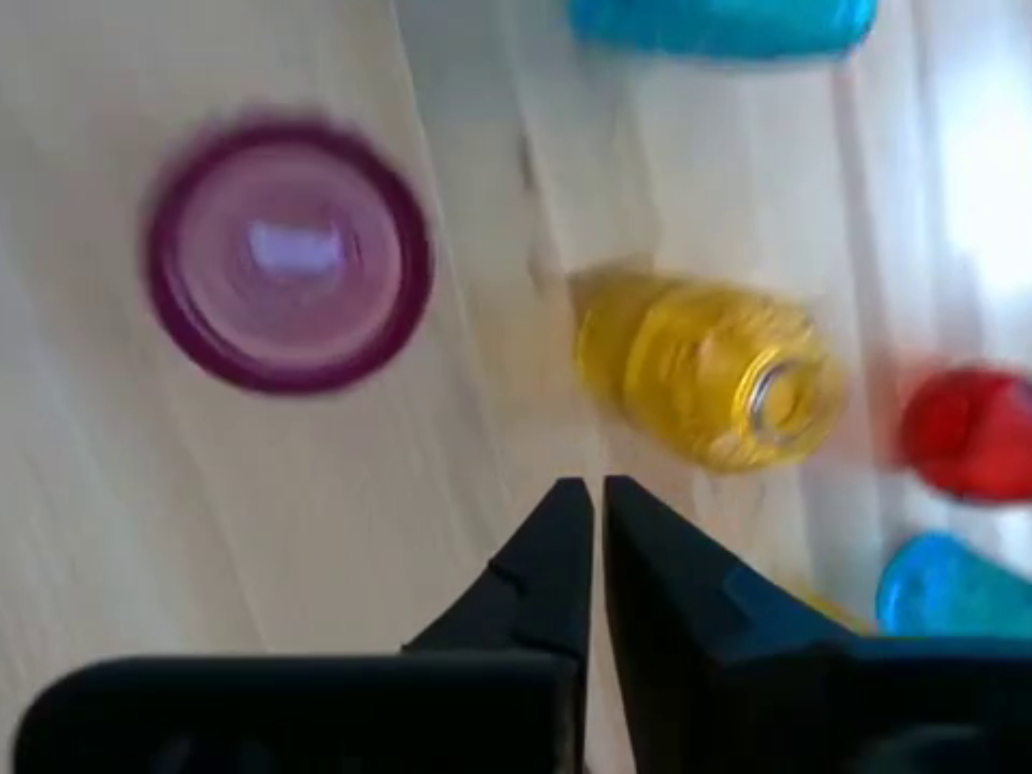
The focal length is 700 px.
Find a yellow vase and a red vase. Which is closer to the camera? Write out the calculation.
Yellow vase: at (710, 370), depth ≈ 20.6 cm
Red vase: at (1022, 439), depth ≈ 30.1 cm
Depths: 20.6 < 30.1
Closer: yellow vase
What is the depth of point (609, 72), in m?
0.26
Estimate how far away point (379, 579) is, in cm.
22.8
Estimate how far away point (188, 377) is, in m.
0.20
